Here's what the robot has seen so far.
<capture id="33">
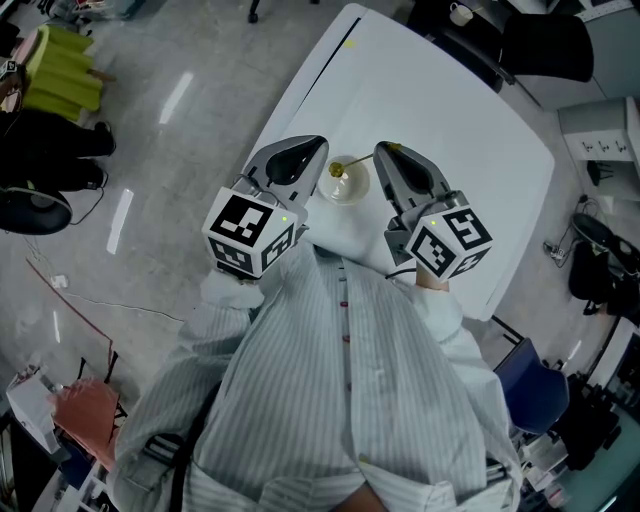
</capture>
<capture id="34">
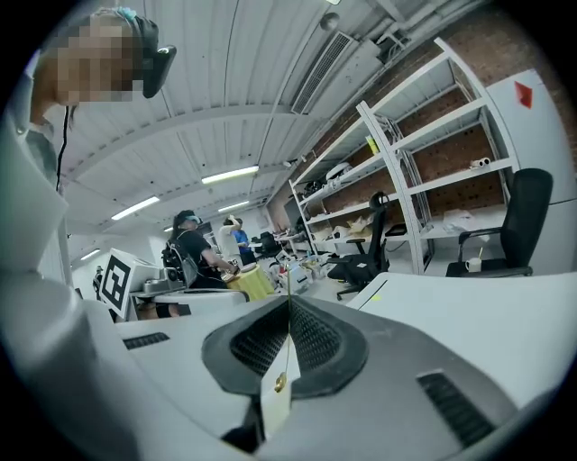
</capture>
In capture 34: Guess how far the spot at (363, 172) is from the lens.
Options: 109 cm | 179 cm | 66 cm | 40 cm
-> 179 cm
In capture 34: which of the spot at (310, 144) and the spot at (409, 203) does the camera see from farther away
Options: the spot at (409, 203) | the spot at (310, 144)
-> the spot at (310, 144)
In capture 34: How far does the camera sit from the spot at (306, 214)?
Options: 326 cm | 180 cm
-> 326 cm
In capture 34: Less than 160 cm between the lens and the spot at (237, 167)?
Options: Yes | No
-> No
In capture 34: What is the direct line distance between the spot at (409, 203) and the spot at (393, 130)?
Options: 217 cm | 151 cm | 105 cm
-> 105 cm
